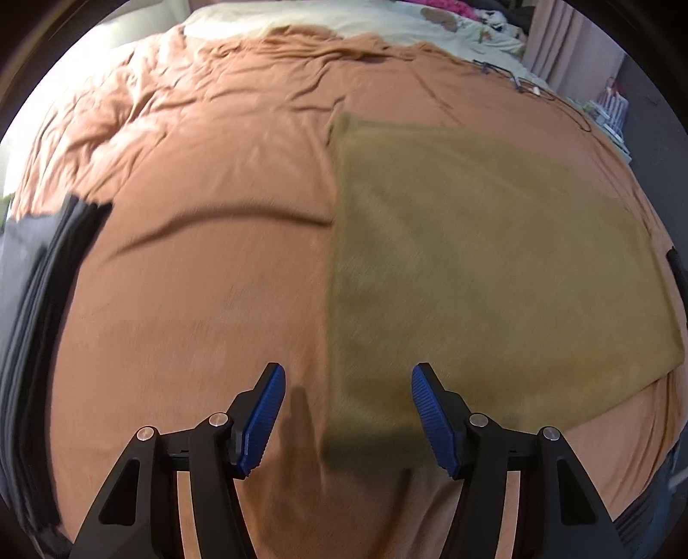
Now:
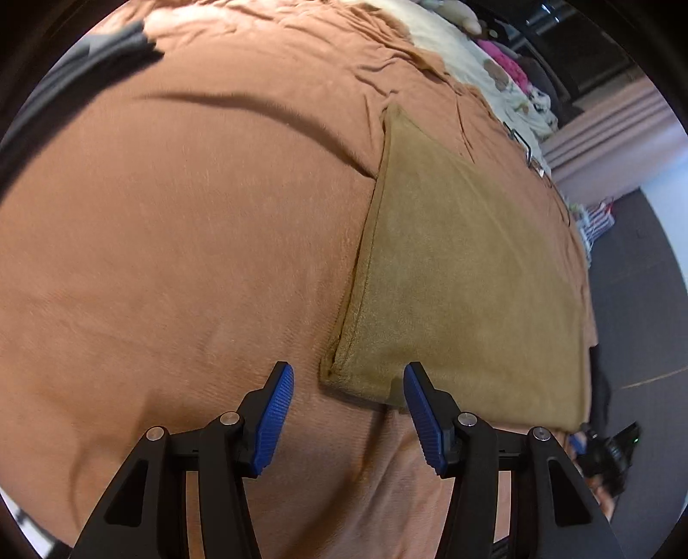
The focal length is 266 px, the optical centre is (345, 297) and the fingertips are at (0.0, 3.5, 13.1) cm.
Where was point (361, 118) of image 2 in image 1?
[306, 156]
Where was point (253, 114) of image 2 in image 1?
[198, 226]
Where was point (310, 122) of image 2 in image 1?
[250, 205]
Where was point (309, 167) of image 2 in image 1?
[263, 252]
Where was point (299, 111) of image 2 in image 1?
[235, 201]
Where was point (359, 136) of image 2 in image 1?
[307, 181]
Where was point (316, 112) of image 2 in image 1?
[257, 182]
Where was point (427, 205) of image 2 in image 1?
[404, 215]
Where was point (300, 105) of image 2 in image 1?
[238, 188]
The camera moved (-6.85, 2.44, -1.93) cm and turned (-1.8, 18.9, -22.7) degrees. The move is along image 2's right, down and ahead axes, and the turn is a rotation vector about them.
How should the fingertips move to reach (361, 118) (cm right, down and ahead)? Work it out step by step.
In image 1: (306, 156)
Lens distortion: large, but it mostly cancels out here
With the camera's turn undone = (306, 156) rotated by (1.8, -18.9, 22.7) degrees = (277, 112)
Parallax in x = 277 − 361 = -84 px
Pixels from centre = 277 − 345 = -68 px
Depth = (focal length × move right − pixels from centre × move ahead) ÷ parallax = (266 × (-6.85) − (-68) × (-1.93)) ÷ (-84) = (-1822.1 − 131.24) ÷ (-84) = -1953.34 ÷ (-84) = 23.3 cm
Right of the camera ≈ 1.7 cm
Down from the camera ≈ -18.9 cm
From the fingertips = (right, down, depth) − fingertips = (1.7, -18.9, 23.3) − (0.0, 3.5, 13.1) = (1.7, -22.4, 10.2) cm
Between the fingers? no
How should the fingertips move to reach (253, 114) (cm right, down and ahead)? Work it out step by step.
In image 1: (198, 226)
Lens distortion: large, but it mostly cancels out here
With the camera's turn undone = (198, 226) rotated by (1.8, -18.9, 22.7) degrees = (110, 110)
Parallax in x = 110 − 253 = -143 px
Pixels from centre = 110 − 345 = -235 px
Depth = (focal length × move right − pixels from centre × move ahead) ÷ parallax = (266 × (-6.85) − (-235) × (-1.93)) ÷ (-143) = (-1822.1 − 453.55) ÷ (-143) = -2275.65 ÷ (-143) = 15.9 cm
Right of the camera ≈ -7.0 cm
Down from the camera ≈ -14.0 cm
From the fingertips = (right, down, depth) − fingertips = (-7.0, -14.0, 15.9) − (0.0, 3.5, 13.1) = (-7.0, -17.5, 2.8) cm
Between the fingers? no
